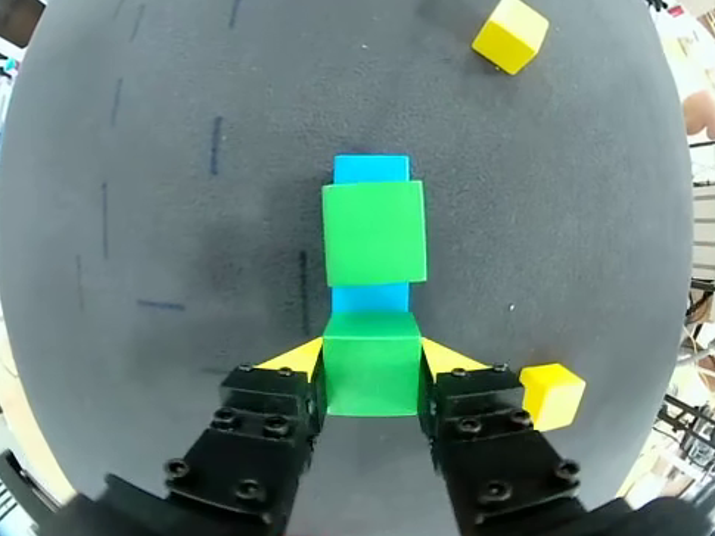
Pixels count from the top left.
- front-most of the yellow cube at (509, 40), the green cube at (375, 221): the green cube
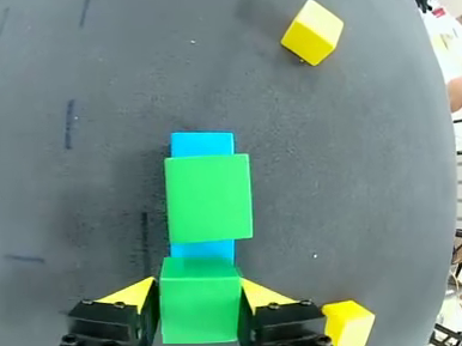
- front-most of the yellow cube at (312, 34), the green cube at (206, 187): the green cube
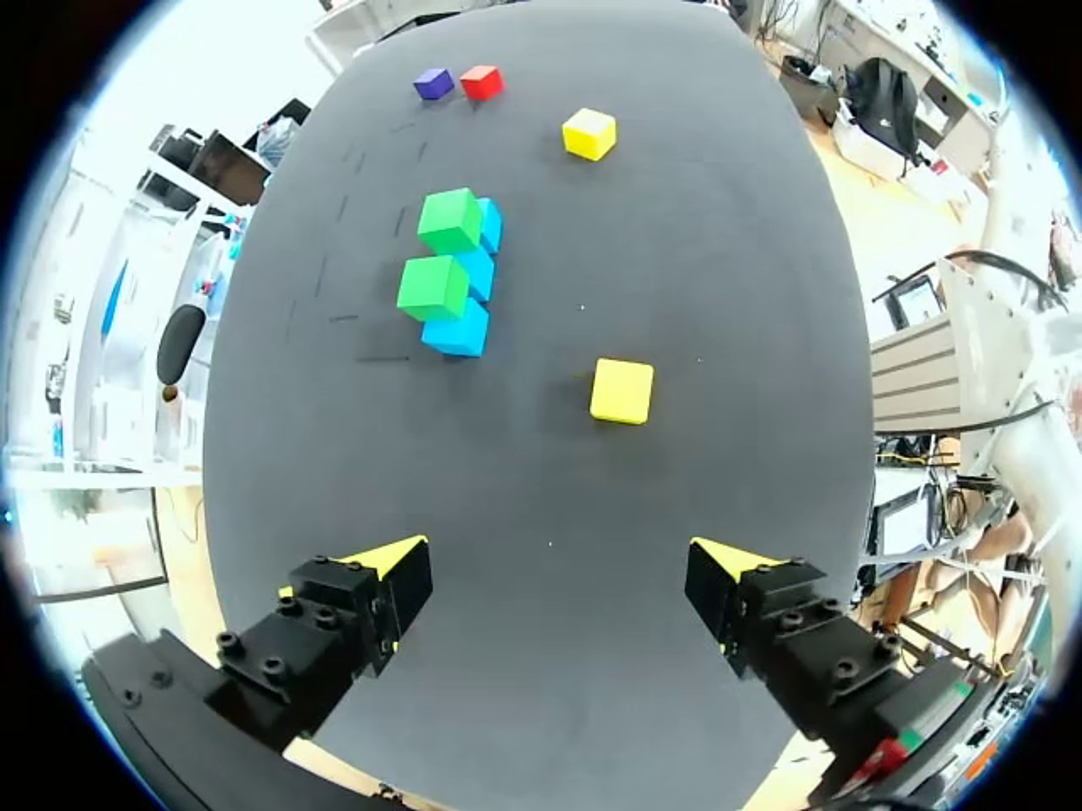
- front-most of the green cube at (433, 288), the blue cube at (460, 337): the green cube
